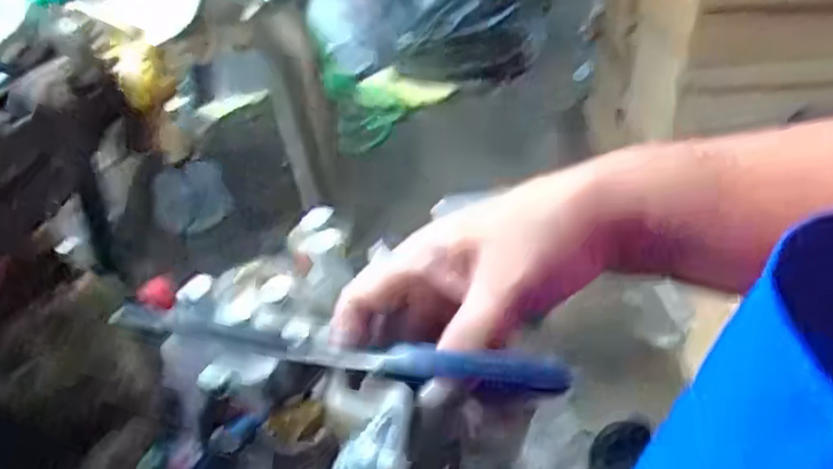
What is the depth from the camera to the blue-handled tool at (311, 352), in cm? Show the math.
Edge pixels: (107, 320), (572, 384)
Actual span parallel to the image plane ≈ 18.9 cm
Apparent span = sqrt((572 - 107)^2 + (384 - 320)^2) = 469 px
Focal length ≈ 790 px
Distance from the camera = focal length * actual span / apparent span = 790 * 18.9 / 469 = 31.8 cm
